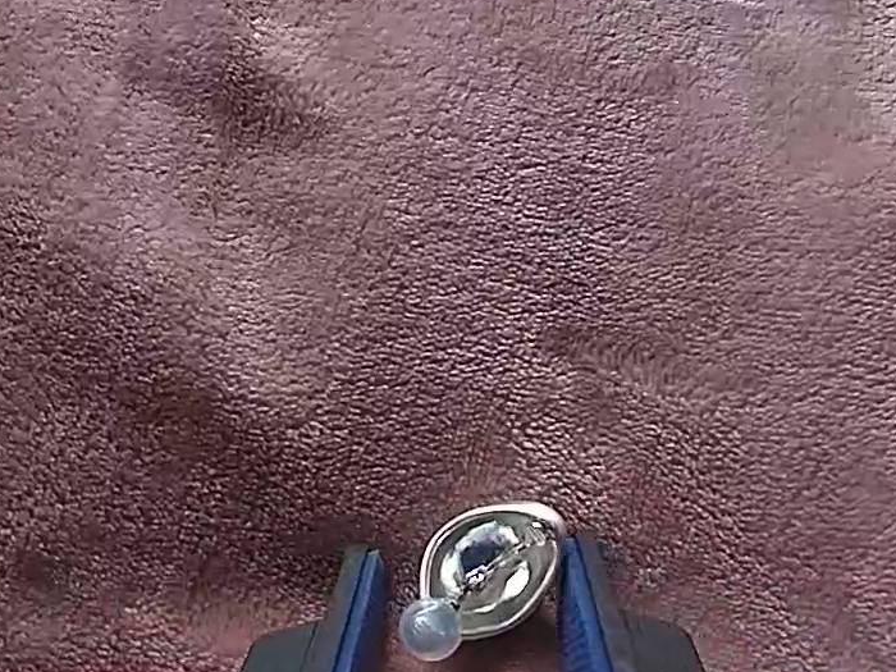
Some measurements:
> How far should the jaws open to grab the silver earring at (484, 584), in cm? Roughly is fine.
2 cm.
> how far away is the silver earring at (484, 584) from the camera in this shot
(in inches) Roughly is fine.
4 in.
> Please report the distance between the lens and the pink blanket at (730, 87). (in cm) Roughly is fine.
13 cm.
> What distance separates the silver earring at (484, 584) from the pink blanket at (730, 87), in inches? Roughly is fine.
4 in.
